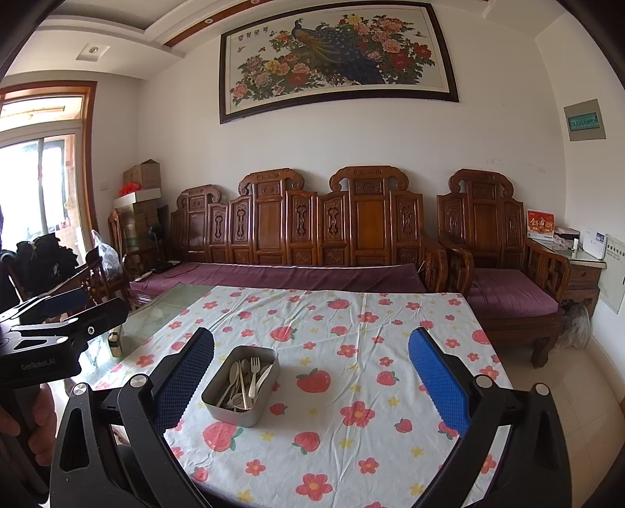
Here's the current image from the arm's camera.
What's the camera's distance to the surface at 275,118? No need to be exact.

153 cm

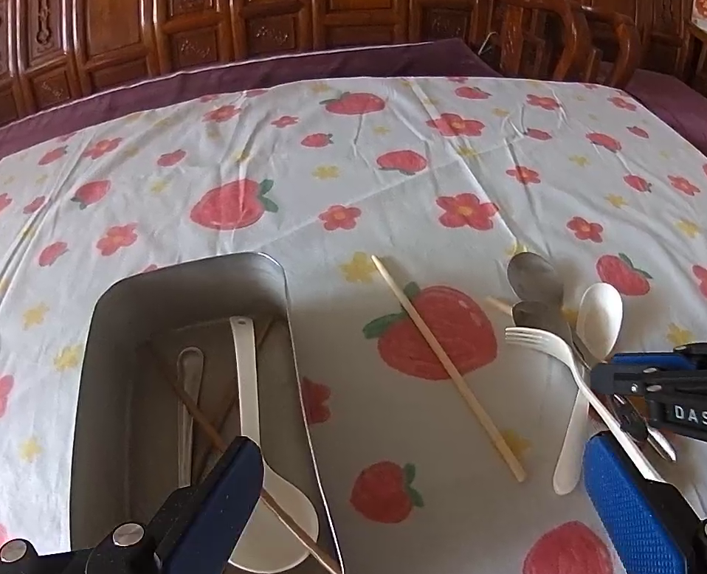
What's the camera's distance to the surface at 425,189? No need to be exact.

41 cm

